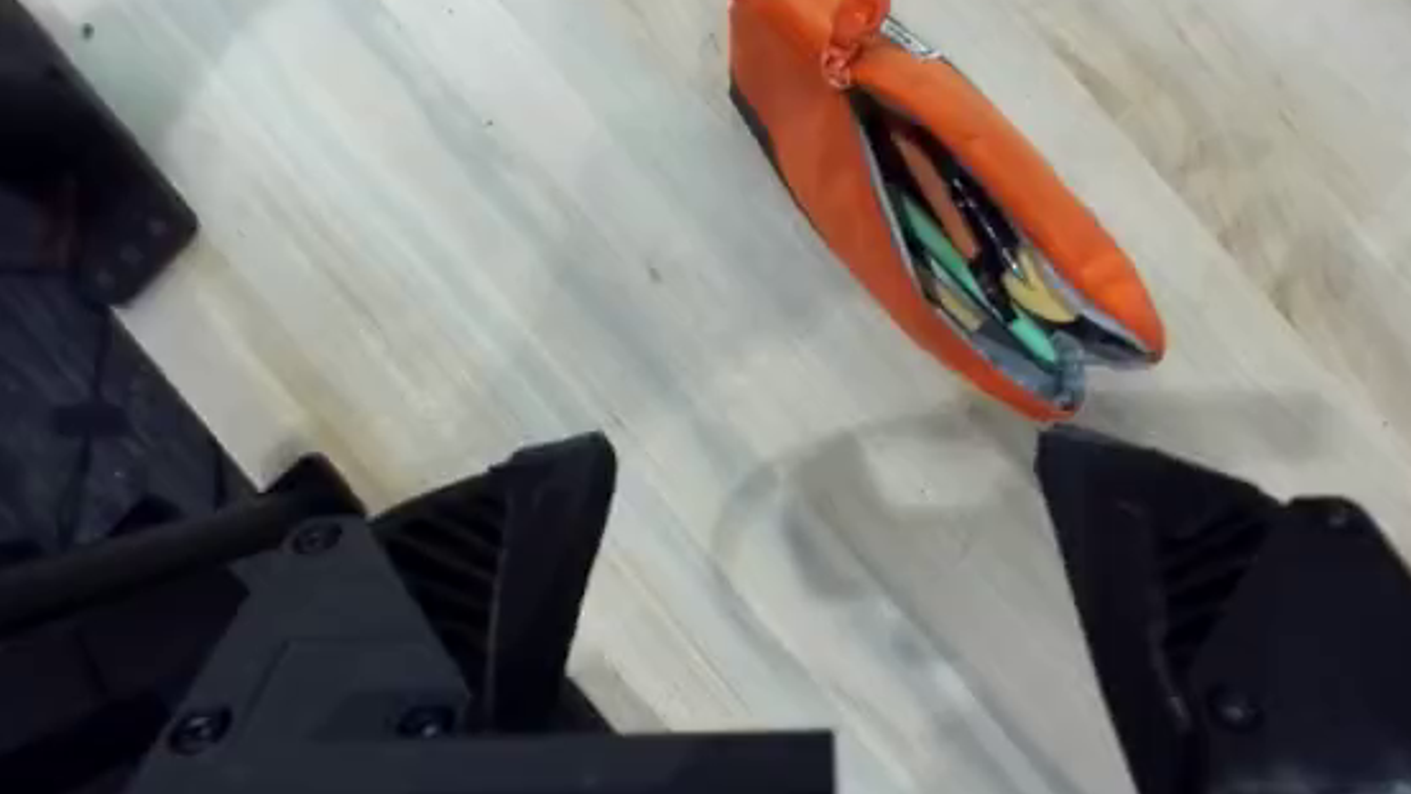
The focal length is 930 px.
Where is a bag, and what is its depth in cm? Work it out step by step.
Location: (930, 195)
Opposite edges: (845, 260), (1005, 120)
Span in pixels = sqrt((1005 - 845)**2 + (260 - 120)**2) = 213 px
Actual span ~ 8.8 cm
Distance = focal length * actual span / span in pixels = 930 * 8.8 / 213 = 38.4 cm
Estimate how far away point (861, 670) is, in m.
0.46
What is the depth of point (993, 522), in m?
0.45
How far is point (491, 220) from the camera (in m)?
0.47
